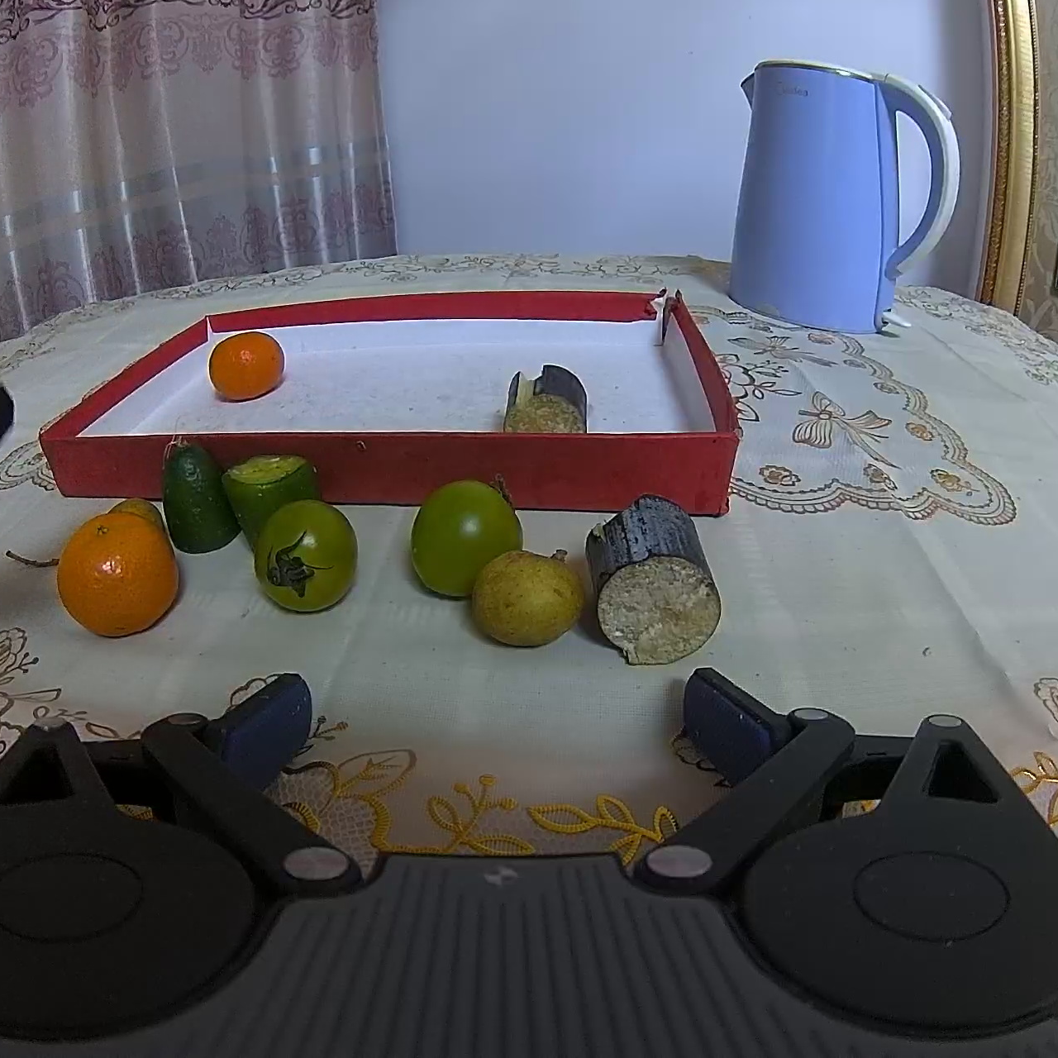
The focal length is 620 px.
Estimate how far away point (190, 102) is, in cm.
80.4
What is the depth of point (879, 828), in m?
0.054
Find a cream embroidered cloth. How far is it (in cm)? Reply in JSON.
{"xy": [942, 530], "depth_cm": 21.5}
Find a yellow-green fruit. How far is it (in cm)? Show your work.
Location: (525, 597)
Edges: (472, 598), (583, 598)
Span in pixels = 583 - 472 = 111 px
Physical span ~ 3.1 cm
Depth = focal length * physical span / span in pixels = 620 * 3.1 / 111 = 17.3 cm
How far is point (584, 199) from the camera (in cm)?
108.7
